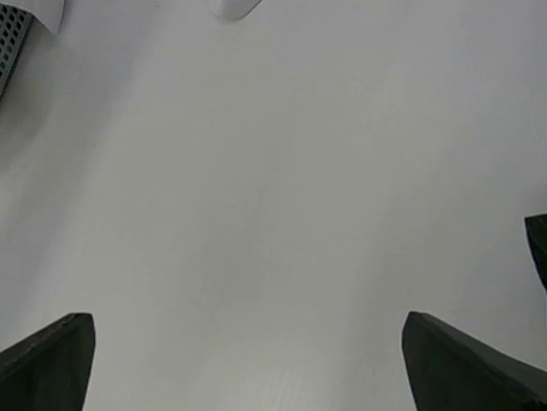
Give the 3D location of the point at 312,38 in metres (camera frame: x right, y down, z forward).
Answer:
(0.033, -0.144, 0.495)

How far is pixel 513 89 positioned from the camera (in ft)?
1.337

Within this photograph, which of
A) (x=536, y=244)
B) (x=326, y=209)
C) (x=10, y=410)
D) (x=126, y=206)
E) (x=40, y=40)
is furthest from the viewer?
(x=40, y=40)

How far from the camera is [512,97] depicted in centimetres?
40.6

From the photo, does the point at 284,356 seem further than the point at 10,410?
Yes

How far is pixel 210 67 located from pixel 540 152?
0.970 feet

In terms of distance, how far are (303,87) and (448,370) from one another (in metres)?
0.388

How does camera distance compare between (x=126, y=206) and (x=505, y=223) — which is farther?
(x=126, y=206)

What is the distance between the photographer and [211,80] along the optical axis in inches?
20.56

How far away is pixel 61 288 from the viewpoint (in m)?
0.503

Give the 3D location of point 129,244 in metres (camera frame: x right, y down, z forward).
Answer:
(-0.128, 0.035, 0.490)

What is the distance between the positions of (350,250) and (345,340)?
66mm

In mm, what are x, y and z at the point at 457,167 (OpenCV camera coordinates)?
(130, -26, 402)

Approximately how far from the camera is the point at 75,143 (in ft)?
1.847

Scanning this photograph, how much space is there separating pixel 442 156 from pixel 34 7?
467 millimetres

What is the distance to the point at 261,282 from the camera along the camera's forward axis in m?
0.427

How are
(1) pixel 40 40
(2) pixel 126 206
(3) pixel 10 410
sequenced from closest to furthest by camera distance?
(3) pixel 10 410 < (2) pixel 126 206 < (1) pixel 40 40

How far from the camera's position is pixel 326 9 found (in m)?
0.501

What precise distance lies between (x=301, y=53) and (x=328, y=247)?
0.181 meters

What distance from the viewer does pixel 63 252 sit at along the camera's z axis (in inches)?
20.36

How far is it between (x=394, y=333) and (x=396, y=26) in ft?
0.821

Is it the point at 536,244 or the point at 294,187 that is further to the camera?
the point at 294,187

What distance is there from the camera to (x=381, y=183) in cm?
41.9
